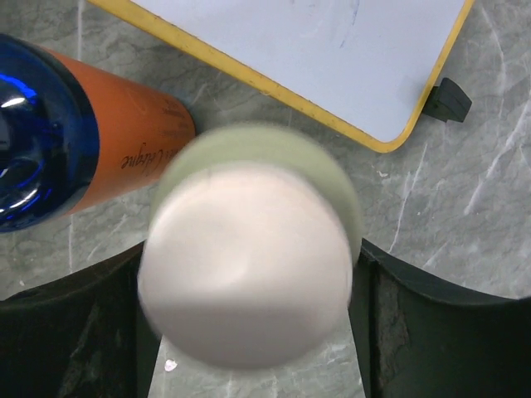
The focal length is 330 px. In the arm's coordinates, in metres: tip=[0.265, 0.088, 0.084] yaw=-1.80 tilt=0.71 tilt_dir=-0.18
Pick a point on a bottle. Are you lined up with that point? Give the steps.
Bottle: pixel (253, 244)
Where the gripper would land if lowered straight down: (265, 233)
Offset right in the image: about 0.002 m
Offset up in the image: about 0.019 m (measured in the arm's xy plane; from this camera angle, the point appears below the landing spot)
Image right, in the arm's axes = (cos(yaw), sin(yaw)) = (cos(-1.80), sin(-1.80)) = (-0.227, -0.974)
Image up, in the arm's axes = (-sin(yaw), cos(yaw)) = (0.974, -0.227)
Move = offset right * image right + offset up * image up = 0.002 * (-0.227, -0.974) + 0.019 * (0.974, -0.227) = (0.018, -0.006) m
New position = tip + move = (0.265, 0.088) + (0.018, -0.006) = (0.283, 0.082) m
Length of the move = sqrt(0.018^2 + (-0.006)^2) = 0.019 m
Lined up (within 0.02 m)? 0.019 < 0.02, so yes
